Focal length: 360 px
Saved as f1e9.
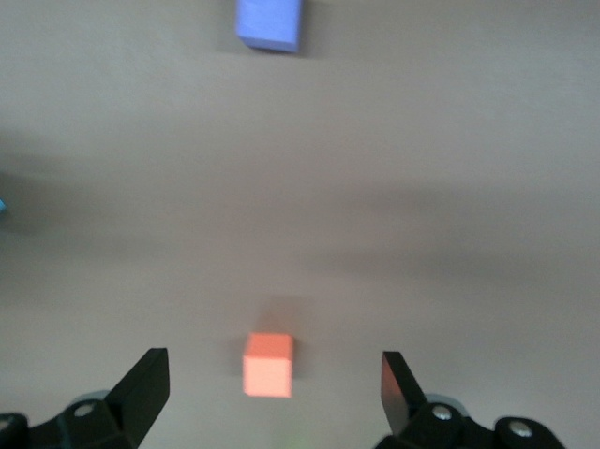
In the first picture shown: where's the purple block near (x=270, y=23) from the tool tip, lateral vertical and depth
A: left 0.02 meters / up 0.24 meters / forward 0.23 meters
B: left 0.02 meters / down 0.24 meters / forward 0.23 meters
A

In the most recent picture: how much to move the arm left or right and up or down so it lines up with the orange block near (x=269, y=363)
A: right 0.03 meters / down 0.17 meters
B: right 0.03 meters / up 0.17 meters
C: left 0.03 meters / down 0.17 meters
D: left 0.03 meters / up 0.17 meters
C

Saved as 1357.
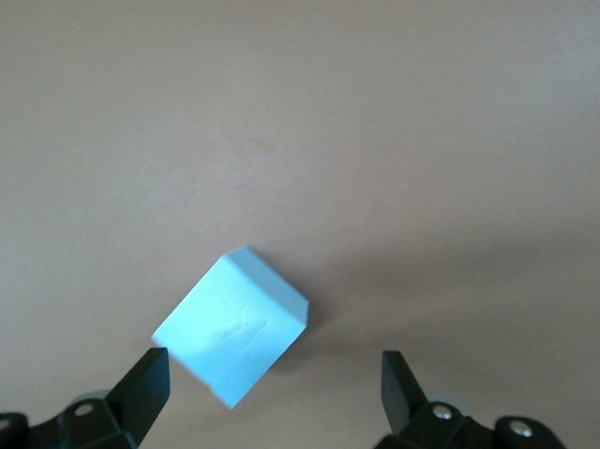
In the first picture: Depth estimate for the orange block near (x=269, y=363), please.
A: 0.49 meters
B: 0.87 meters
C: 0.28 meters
A

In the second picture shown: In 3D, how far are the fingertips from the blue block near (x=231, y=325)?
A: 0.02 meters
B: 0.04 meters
B

